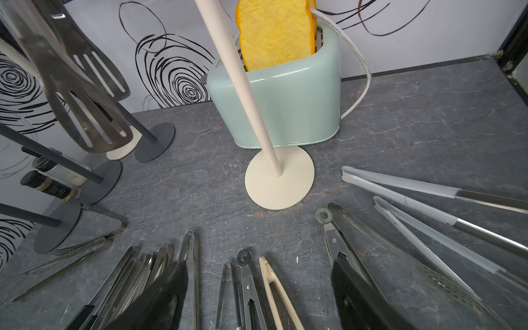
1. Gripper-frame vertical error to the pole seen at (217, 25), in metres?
up 0.117 metres
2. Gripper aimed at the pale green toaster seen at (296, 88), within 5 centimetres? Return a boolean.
false
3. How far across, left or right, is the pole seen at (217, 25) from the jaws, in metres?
left 0.038 metres
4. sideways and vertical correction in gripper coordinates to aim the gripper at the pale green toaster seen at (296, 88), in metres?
right 0.053 metres, then up 0.059 metres
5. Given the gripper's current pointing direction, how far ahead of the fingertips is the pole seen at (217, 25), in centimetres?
approximately 13.4 centimetres
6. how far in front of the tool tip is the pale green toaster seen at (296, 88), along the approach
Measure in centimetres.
approximately 23.1 centimetres
